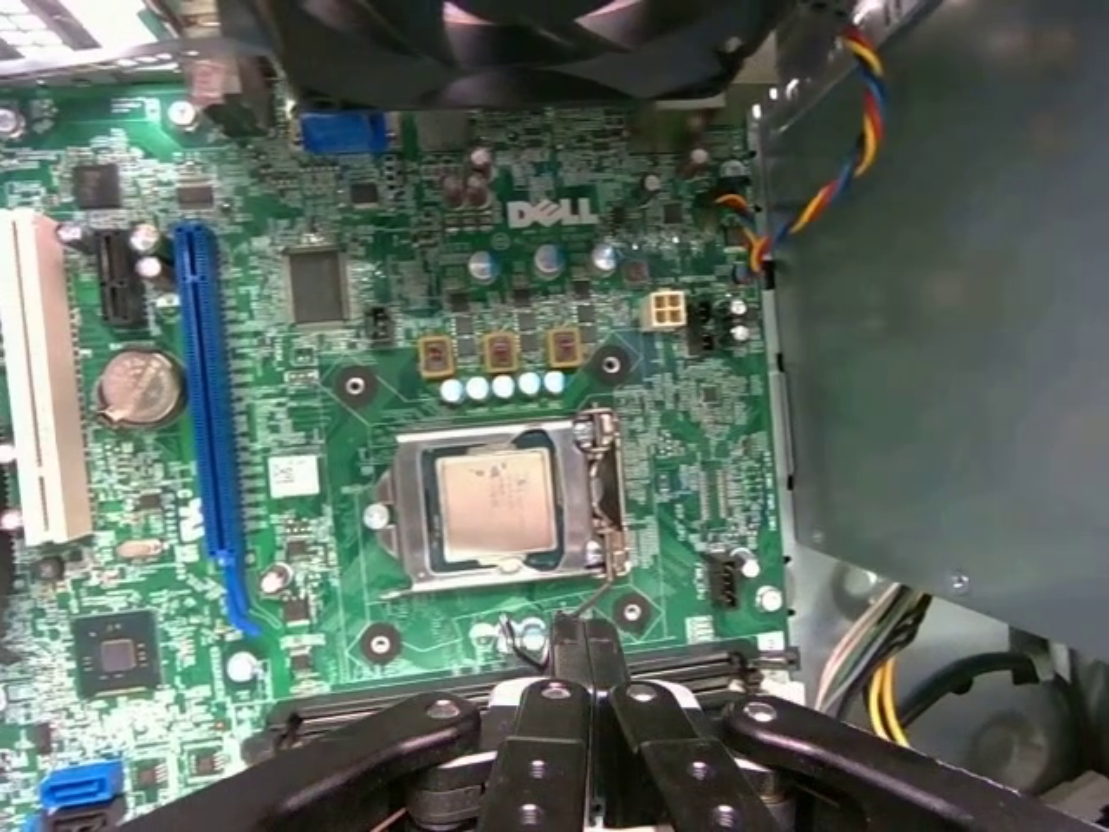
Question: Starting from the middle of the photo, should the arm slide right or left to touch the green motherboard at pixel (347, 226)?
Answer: Left

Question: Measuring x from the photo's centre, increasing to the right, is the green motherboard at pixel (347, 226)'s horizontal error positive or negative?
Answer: Negative

